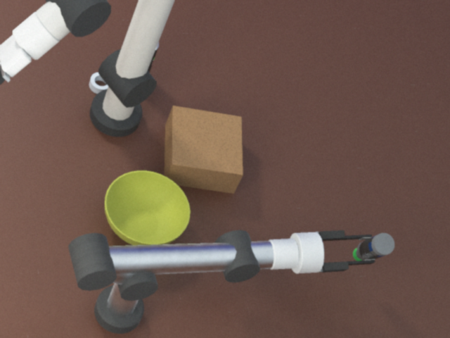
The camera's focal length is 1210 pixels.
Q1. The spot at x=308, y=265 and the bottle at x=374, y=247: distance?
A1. Approximately 0.5 ft.

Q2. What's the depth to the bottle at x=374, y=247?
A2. Approximately 8.3 ft.

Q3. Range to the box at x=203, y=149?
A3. Approximately 8.8 ft.

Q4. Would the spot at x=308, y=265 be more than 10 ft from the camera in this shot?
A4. No.

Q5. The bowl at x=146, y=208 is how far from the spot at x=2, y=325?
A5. Approximately 1.4 ft.

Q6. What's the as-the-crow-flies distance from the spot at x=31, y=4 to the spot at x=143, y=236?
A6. Approximately 2.2 ft.

